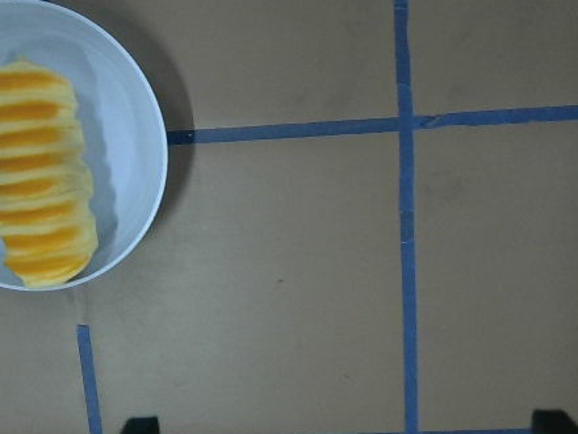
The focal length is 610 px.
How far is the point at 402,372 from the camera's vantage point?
472mm

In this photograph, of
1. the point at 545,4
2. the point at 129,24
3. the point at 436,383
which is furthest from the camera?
the point at 436,383

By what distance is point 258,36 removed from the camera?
0.431 metres

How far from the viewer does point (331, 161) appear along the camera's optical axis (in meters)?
0.444

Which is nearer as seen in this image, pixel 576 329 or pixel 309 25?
pixel 309 25

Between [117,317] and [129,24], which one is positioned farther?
[117,317]

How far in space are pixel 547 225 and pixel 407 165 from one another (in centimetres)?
11.0

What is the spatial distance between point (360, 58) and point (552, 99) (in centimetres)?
13.7

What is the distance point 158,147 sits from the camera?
43.6 centimetres

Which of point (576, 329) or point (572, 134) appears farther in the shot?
point (576, 329)

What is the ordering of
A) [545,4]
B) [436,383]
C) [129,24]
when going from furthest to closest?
1. [436,383]
2. [129,24]
3. [545,4]

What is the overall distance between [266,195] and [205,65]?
10.3 centimetres

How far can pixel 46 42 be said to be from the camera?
441mm

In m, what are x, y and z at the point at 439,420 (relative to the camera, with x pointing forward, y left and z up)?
(0.477, -0.117, -0.158)

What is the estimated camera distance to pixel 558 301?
451mm

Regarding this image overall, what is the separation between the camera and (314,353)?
0.475m

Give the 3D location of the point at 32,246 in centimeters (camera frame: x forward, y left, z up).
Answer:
(42.9, 17.9, -2.1)

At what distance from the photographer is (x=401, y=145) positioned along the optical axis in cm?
43.7

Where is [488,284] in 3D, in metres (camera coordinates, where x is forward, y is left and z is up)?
(0.453, -0.148, -0.050)

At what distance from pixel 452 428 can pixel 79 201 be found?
13.04 inches

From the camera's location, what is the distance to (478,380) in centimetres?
46.8

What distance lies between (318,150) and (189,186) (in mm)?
100

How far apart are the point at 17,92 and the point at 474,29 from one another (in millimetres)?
315
